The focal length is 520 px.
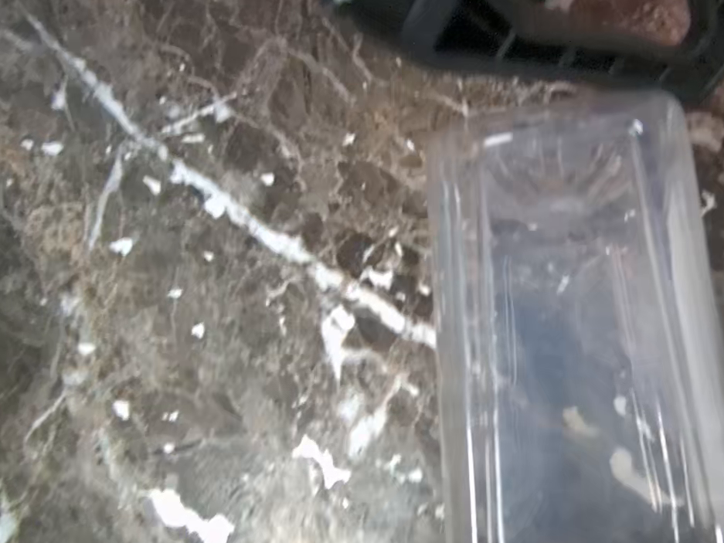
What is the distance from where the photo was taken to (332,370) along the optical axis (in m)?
0.169

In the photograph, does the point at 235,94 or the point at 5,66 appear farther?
the point at 5,66

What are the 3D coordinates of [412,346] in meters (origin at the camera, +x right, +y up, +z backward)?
(0.016, -0.022, -0.161)

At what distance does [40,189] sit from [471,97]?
16.5cm

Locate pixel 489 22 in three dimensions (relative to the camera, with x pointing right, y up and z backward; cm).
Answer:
(2.1, 3.6, -8.4)

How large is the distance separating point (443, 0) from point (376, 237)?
0.349 feet

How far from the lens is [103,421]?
195 millimetres

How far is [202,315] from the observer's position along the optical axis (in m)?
0.194

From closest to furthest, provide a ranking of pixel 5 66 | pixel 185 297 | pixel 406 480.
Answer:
pixel 406 480
pixel 185 297
pixel 5 66

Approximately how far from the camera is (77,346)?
209mm

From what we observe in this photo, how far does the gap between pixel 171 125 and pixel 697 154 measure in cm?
18.7

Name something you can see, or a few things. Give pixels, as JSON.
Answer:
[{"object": "clear plastic bottle", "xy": [591, 381]}]

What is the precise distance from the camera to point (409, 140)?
185 millimetres

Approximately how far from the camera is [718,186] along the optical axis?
0.138m

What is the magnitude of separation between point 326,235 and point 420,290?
0.039m

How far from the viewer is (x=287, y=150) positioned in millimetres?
203

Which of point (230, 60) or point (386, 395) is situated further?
point (230, 60)

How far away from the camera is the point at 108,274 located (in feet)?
0.703
